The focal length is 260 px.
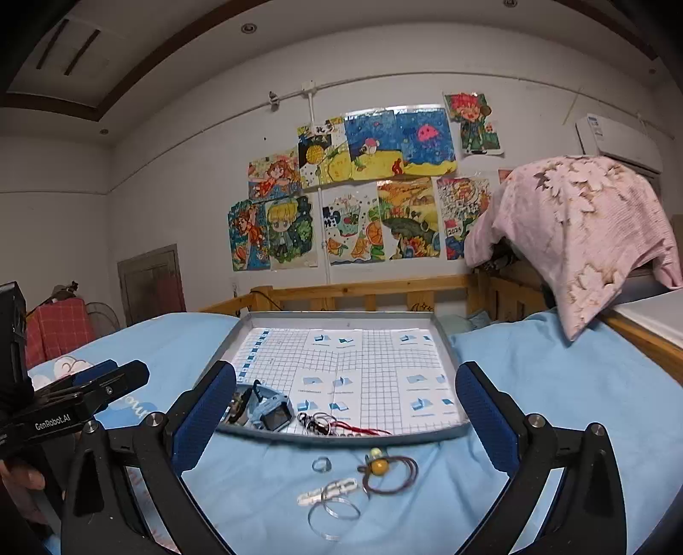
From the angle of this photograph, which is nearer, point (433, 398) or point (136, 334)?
point (433, 398)

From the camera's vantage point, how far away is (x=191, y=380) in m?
0.336

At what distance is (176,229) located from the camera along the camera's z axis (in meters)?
1.421

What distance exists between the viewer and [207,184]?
1321mm

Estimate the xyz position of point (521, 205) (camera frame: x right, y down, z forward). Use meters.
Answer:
(0.407, -0.189, 0.482)

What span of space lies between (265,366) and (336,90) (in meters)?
1.341

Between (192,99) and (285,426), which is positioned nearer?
(285,426)

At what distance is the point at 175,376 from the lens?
0.332 metres

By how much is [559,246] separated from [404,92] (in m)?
1.113

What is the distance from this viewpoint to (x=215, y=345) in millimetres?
409

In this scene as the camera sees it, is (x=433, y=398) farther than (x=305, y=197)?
No

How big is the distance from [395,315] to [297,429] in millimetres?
268

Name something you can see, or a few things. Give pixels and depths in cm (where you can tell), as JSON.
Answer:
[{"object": "grey tray", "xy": [444, 342], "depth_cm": 38.3}, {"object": "pink blanket", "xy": [585, 231]}, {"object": "small ring", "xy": [321, 464]}, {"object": "red cord", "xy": [354, 429]}, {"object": "wooden bed rail", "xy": [363, 295], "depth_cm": 116.7}, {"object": "yellow-bead hair tie", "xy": [389, 468]}]

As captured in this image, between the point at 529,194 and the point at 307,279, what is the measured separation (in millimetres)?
1026

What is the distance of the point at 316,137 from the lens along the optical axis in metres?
1.144

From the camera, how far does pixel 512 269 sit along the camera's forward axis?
0.761m

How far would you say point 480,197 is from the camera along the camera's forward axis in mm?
1025

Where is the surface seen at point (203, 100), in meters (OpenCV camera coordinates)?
(-0.947, -1.263, 1.245)
